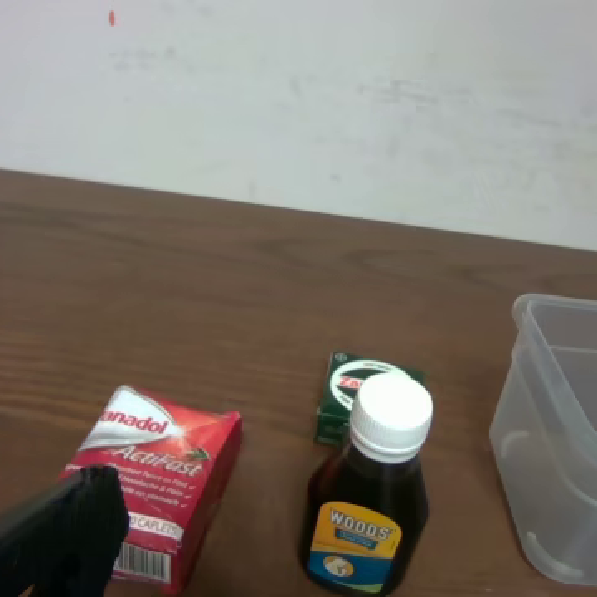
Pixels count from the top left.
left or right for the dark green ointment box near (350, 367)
left
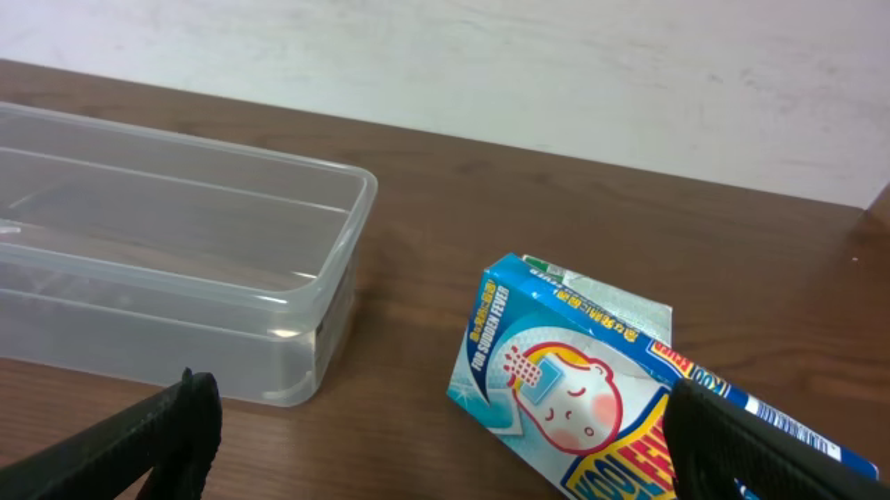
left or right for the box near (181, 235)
left
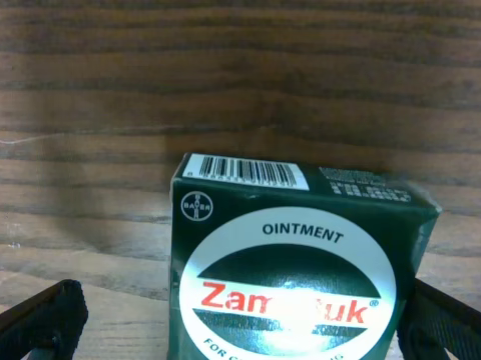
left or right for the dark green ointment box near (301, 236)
right
